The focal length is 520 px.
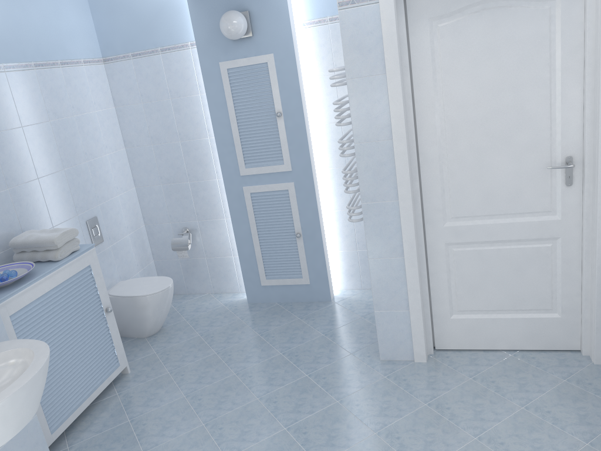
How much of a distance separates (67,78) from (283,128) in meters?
1.57

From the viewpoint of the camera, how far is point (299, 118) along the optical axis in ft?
11.9

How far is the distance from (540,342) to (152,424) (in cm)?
225

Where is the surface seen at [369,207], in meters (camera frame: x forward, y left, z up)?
(2.87, -0.38, 0.10)

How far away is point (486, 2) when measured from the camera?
2.51 meters

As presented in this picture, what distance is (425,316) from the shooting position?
10.1ft

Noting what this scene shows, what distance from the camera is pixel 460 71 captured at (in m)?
2.64

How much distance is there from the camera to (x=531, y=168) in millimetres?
2704

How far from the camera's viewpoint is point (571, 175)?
2.66 metres

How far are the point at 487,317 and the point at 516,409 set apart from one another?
58 centimetres

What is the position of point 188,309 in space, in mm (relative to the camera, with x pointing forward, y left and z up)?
(4297, 923, -690)

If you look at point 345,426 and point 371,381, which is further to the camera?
point 371,381

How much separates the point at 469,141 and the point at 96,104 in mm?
2770

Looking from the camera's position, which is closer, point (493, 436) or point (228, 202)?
point (493, 436)

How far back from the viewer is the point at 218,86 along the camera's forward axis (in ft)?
12.1

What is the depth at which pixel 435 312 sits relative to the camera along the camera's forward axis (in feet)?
10.2

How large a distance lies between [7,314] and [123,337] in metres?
1.48

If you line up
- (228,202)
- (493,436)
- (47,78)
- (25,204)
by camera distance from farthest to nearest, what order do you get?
(228,202) → (47,78) → (25,204) → (493,436)

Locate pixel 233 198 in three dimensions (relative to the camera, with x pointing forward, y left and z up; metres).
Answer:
(3.95, 0.51, 0.21)

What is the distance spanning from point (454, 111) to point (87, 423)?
2.69 meters

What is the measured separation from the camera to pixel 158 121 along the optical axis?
13.5 ft

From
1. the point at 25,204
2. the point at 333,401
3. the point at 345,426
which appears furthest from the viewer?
the point at 25,204

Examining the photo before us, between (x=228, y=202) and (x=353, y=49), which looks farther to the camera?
(x=228, y=202)
